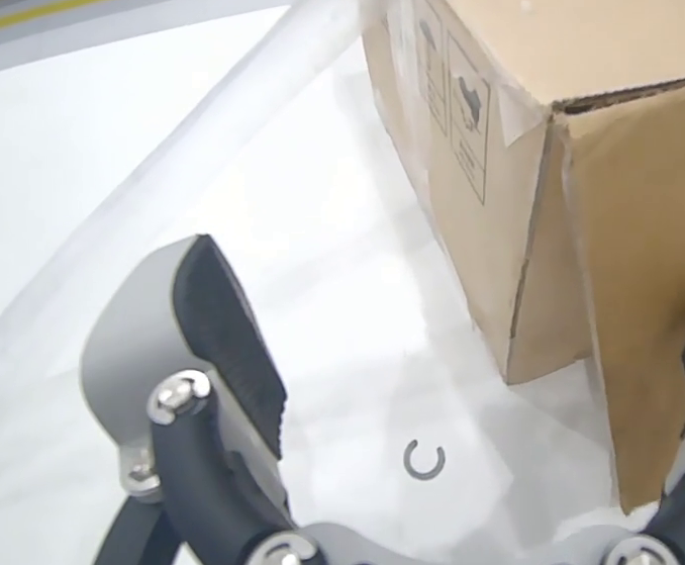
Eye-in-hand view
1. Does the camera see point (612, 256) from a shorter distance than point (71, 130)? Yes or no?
yes
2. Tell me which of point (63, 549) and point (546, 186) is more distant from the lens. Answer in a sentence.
Comparing point (546, 186) and point (63, 549), the more distant object is point (63, 549).
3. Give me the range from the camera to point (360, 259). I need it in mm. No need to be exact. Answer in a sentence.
The distance from the camera to point (360, 259) is 289 millimeters.
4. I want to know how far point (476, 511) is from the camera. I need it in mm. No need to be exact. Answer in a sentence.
Along the camera's viewing axis, point (476, 511) is 205 millimeters out.
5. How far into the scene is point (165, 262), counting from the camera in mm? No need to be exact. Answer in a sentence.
Seen from the camera, point (165, 262) lies at a depth of 104 millimeters.
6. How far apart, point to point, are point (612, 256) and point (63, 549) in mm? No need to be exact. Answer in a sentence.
The distance from point (612, 256) to point (63, 549) is 257 millimeters.
